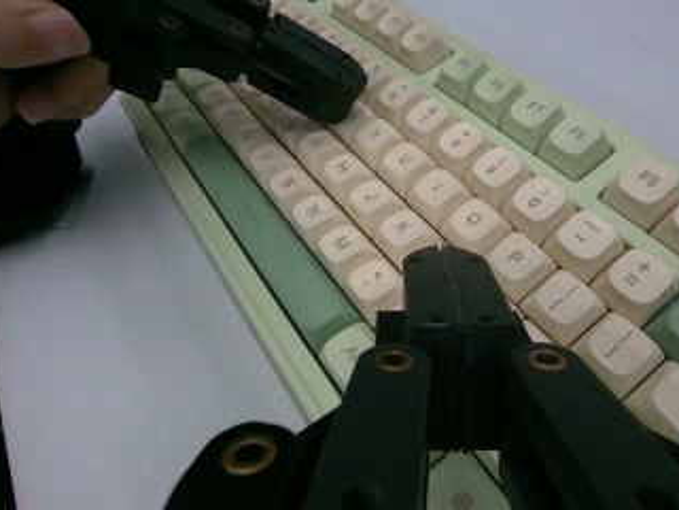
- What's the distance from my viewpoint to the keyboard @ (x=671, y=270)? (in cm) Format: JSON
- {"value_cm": 12.5}
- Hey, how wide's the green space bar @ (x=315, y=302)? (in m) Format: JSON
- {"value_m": 0.017}
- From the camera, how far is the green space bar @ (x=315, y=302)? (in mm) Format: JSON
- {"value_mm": 146}
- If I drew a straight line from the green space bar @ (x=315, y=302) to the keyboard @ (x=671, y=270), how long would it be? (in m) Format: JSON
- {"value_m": 0.103}
